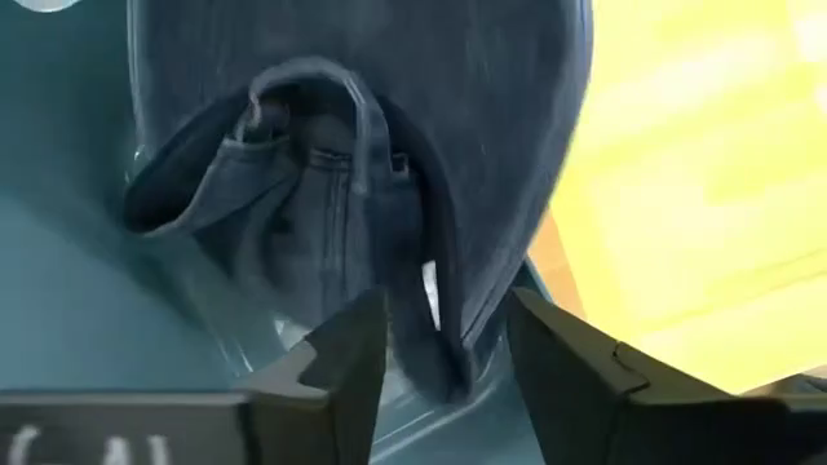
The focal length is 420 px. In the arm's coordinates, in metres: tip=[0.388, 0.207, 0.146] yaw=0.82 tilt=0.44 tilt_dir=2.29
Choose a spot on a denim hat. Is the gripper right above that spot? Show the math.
Denim hat: at (387, 168)
Going straight down, the gripper lands at: (432, 294)
Offset right in the picture ≈ -0.019 m
Offset up in the picture ≈ 0.050 m
Picture right, in the arm's axes = (cos(yaw), sin(yaw)) = (cos(0.82), sin(0.82)) = (0.682, 0.731)
Picture up, in the arm's axes = (-sin(yaw), cos(yaw)) = (-0.731, 0.682)
Move = offset right × picture right + offset up × picture up = -0.019 × (0.682, 0.731) + 0.050 × (-0.731, 0.682) = (-0.050, 0.020) m
New position = tip + move = (0.388, 0.207) + (-0.050, 0.020) = (0.338, 0.227) m
Distance to move = √((-0.050)² + 0.020²) = 0.054 m
Lined up (within 0.02 m)? 0.054 ≥ 0.02, so no
